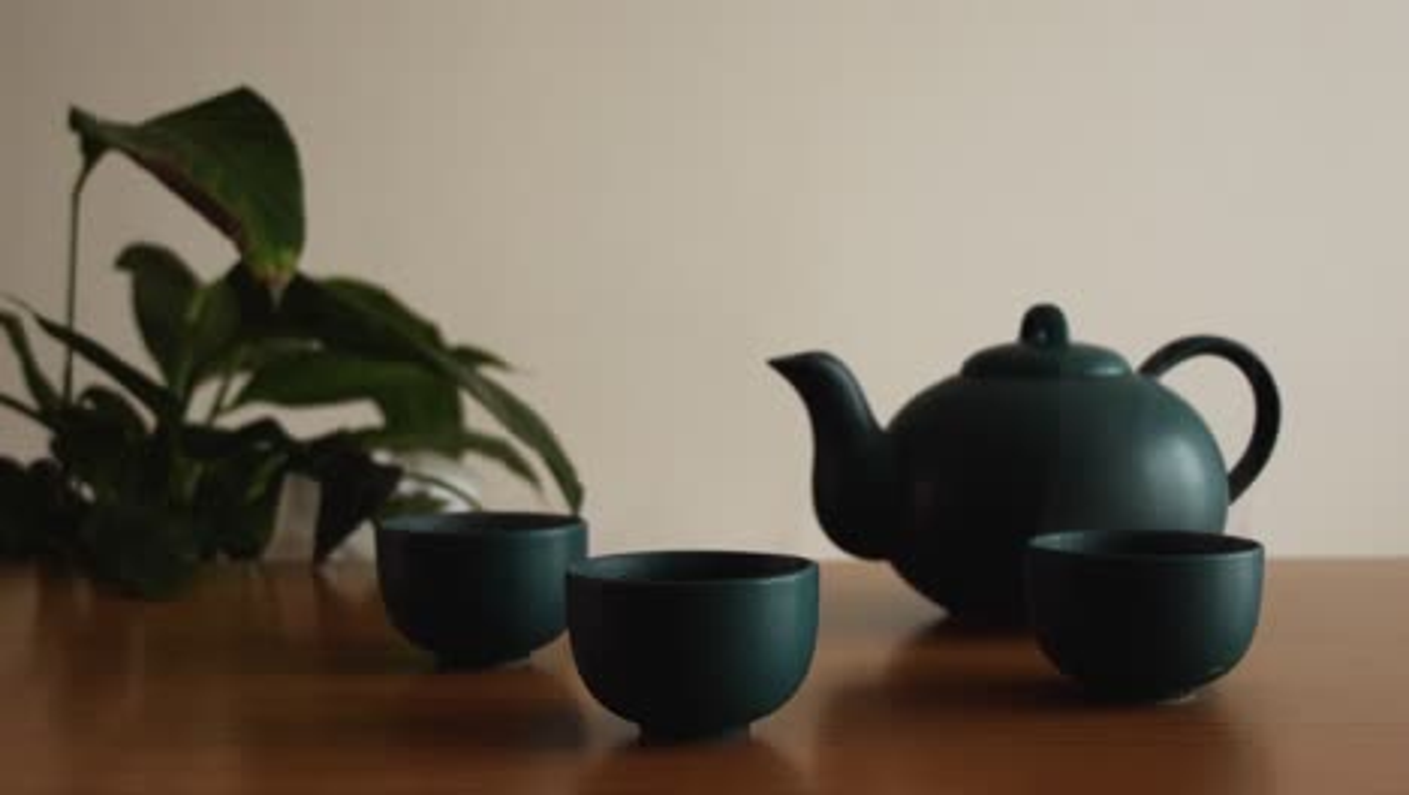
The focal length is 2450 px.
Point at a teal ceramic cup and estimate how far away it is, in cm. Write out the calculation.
Pixel: (693, 636)
Edges: (573, 639), (814, 633)
Span in the image = sqrt((814 - 573)^2 + (639 - 633)^2) = 241 px
Real span: about 7.9 cm
Distance = focal length * real span / span in the image = 2450 * 7.9 / 241 = 80.3 cm
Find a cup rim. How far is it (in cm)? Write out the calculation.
Pixel: (660, 555)
Edges: (567, 570), (814, 564)
Span in the image = sqrt((814 - 567)^2 + (570 - 564)^2) = 247 px
Real span: about 8.5 cm
Distance = focal length * real span / span in the image = 2450 * 8.5 / 247 = 84.3 cm
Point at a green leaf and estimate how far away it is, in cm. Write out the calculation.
Pixel: (438, 359)
Edges: (290, 284), (579, 483)
Span in the image = sqrt((579 - 290)^2 + (483 - 284)^2) = 351 px
Real span: about 18.7 cm
Distance = focal length * real span / span in the image = 2450 * 18.7 / 351 = 130.5 cm
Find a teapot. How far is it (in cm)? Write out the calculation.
Pixel: (1022, 456)
Edges: (817, 486), (1281, 414)
Span in the image = sqrt((1281 - 817)^2 + (486 - 414)^2) = 470 px
Real span: about 19.6 cm
Distance = focal length * real span / span in the image = 2450 * 19.6 / 470 = 102.2 cm
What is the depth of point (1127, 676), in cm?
86.5
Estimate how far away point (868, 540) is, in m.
1.052
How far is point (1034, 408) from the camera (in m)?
1.024
